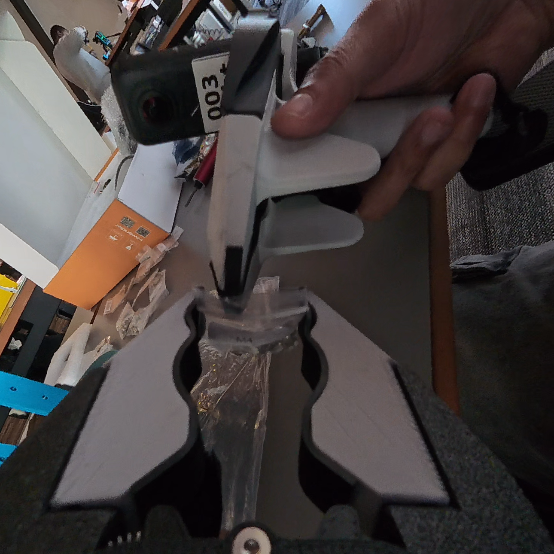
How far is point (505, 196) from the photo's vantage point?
1045 mm

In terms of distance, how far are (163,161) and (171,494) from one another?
58.5cm

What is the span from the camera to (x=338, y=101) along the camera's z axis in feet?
0.488

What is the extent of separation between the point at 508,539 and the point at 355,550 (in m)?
0.027

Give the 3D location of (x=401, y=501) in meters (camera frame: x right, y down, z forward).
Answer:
(0.022, 0.041, 0.058)

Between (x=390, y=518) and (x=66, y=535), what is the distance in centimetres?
5.5

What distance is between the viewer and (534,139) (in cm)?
21.0

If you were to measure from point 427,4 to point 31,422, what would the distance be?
67.4 centimetres

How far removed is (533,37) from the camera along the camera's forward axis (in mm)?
188

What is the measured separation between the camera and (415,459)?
66mm

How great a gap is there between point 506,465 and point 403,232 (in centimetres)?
21.9

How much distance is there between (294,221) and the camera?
16.3 cm

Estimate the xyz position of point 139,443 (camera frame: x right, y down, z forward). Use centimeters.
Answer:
(-2.9, 3.5, 6.6)

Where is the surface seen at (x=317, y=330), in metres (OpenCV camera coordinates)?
(0.012, 0.018, 0.107)

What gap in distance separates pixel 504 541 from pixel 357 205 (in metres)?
0.158

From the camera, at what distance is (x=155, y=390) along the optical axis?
8.0cm

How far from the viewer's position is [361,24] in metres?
0.155

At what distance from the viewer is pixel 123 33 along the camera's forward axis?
3916 mm
